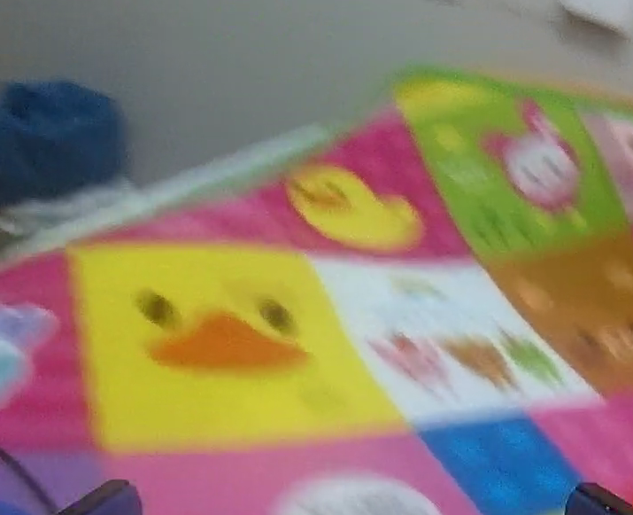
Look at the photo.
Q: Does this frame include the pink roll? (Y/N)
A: N
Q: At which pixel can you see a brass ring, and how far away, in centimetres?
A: Not visible
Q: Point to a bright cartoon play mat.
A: [260, 364]
